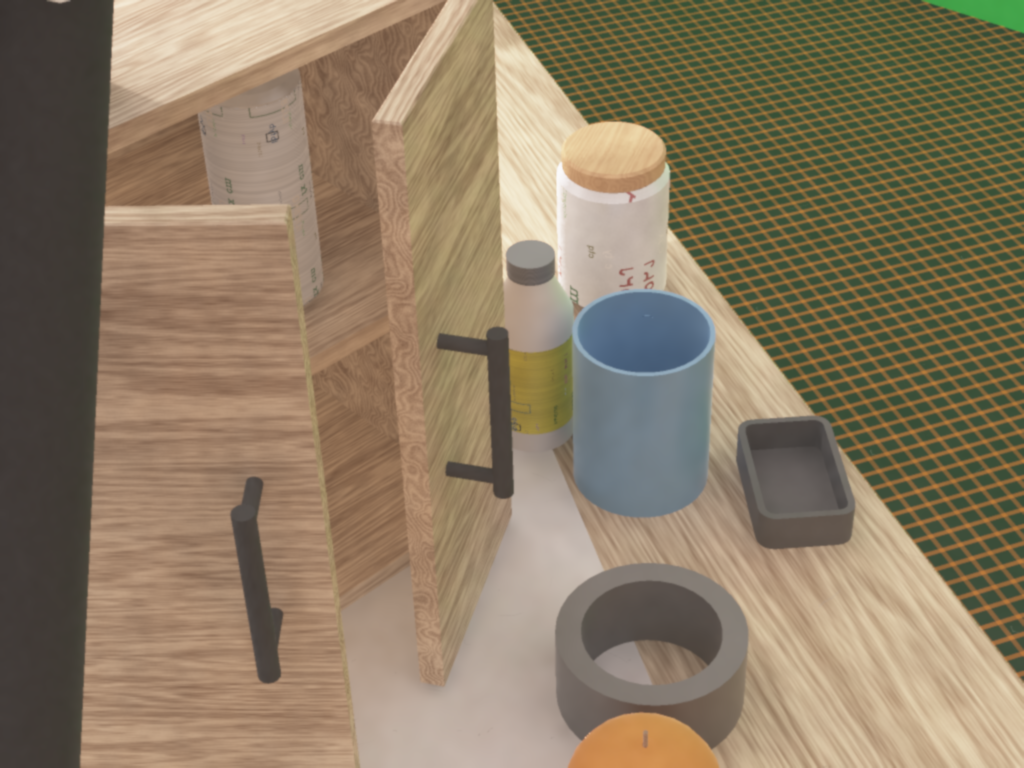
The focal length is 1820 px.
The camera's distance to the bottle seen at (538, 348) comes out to 1.113 m.
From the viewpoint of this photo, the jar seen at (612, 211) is 1.219 m away.
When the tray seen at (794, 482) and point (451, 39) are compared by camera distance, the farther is the tray seen at (794, 482).
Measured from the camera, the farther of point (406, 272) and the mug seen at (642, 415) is the mug seen at (642, 415).
